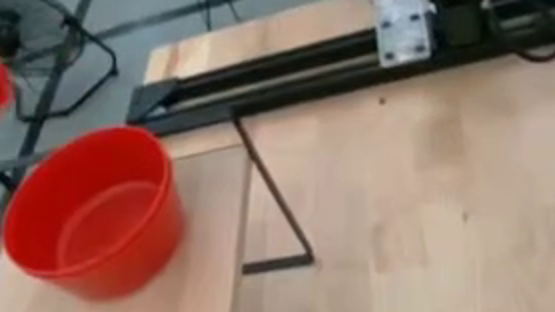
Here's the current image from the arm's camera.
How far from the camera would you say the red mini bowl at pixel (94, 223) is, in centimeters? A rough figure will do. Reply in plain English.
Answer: The camera is separated from the red mini bowl at pixel (94, 223) by 44 cm.
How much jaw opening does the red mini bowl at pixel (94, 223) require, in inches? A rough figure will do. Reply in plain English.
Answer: The red mini bowl at pixel (94, 223) measures 4 in across.
